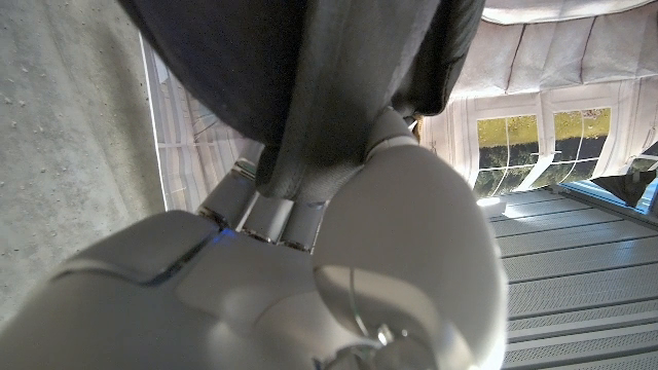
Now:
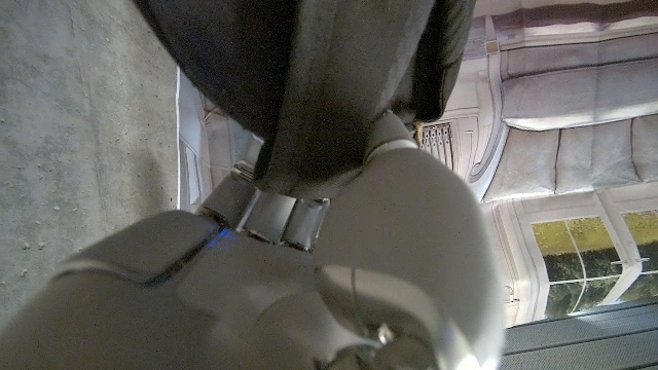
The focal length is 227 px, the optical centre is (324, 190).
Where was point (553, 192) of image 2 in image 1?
[504, 92]
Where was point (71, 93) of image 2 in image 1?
out of view
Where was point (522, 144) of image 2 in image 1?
[486, 38]
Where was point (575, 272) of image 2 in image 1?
[500, 161]
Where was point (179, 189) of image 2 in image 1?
[145, 65]
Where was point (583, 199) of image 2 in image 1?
[527, 99]
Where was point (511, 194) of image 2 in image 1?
[466, 92]
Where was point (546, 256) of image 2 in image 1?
[482, 148]
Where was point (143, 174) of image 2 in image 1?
[105, 51]
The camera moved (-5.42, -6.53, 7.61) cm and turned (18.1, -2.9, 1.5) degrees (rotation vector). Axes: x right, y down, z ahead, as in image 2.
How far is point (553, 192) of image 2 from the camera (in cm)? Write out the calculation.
Same point in image 1: (504, 92)
Lens distortion: small, but non-square pixels can throw off triangulation
Estimated depth ≈ 57.2 cm
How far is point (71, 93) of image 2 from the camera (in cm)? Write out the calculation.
Same point in image 1: out of view, so can't triangulate
Estimated depth ≈ 39.0 cm
